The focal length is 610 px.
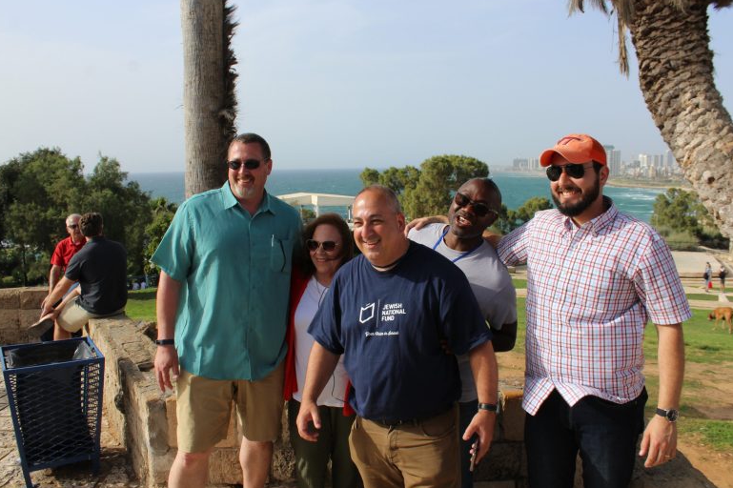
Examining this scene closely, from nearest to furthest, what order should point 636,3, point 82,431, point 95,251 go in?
point 82,431
point 95,251
point 636,3

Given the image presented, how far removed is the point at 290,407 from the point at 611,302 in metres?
1.78

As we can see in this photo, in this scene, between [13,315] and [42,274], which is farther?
[42,274]

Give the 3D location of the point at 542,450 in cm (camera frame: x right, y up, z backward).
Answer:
(83, -97, -285)

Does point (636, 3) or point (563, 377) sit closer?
point (563, 377)

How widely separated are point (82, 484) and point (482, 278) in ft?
11.0

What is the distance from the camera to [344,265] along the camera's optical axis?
2845mm

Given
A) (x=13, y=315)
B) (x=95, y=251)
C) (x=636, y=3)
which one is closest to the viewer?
(x=95, y=251)

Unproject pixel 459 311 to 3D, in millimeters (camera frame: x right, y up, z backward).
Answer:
(399, -287, -2585)

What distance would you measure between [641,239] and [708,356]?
12091 mm

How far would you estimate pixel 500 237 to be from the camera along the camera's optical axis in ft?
10.8

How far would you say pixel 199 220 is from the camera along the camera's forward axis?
3184mm

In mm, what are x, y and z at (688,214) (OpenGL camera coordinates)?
(32159, 2901, -60269)

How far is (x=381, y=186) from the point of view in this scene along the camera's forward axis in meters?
2.73

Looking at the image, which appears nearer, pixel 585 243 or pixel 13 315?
pixel 585 243

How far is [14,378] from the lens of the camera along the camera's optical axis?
4198 millimetres

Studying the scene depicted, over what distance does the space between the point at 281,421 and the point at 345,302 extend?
1.18m

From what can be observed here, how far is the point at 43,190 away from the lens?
36261mm

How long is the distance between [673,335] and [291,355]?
187cm

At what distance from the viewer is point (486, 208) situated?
3021mm

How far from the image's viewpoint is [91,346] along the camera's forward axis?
4.67 metres

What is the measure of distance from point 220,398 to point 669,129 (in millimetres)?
6265

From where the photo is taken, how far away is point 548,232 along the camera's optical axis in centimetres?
291
